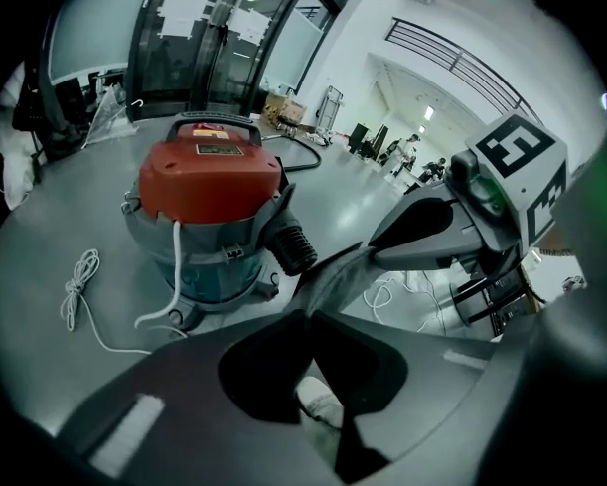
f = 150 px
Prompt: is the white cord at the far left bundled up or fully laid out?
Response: It's partly bundled, with a looped coil tied up at one end.

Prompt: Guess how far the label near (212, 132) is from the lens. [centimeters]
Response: 20.8

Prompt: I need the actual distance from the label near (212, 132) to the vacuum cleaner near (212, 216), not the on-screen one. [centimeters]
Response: 18.2

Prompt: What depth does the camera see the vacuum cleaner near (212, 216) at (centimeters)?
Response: 16.0

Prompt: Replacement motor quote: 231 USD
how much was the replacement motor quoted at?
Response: It was quoted at 231 USD.

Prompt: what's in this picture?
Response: A fisheye view of a large indoor space with a red and grey vacuum cleaner on the floor, dark gripper parts in front, and a black-and-white marker block on the right.

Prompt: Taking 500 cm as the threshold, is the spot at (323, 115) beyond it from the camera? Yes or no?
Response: no

